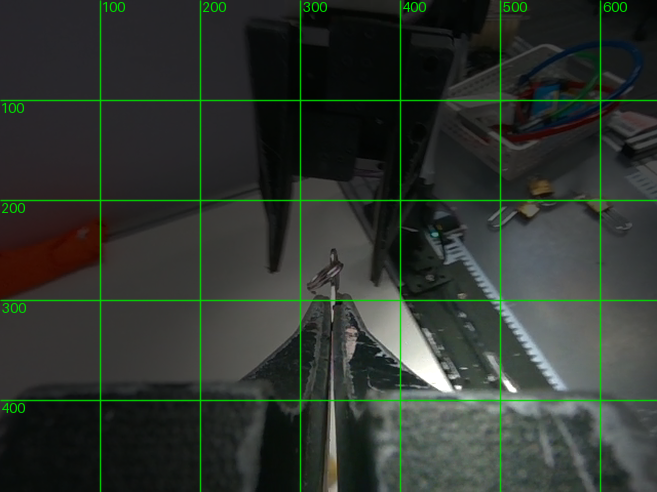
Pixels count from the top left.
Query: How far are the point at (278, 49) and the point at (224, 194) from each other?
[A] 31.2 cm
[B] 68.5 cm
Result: B
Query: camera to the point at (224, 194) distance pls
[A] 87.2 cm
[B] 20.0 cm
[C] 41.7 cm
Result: A
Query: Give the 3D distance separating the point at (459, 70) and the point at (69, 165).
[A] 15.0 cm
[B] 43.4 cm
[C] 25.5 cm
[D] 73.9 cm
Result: D
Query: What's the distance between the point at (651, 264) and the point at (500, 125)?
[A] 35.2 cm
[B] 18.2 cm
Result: A
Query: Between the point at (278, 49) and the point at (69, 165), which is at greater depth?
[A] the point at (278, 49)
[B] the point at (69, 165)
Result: B
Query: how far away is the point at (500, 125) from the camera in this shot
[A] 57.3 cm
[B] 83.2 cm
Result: B
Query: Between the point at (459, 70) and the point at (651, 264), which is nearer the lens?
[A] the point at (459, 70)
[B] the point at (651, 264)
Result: B
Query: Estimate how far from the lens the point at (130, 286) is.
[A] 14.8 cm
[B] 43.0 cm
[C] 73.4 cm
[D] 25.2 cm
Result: C
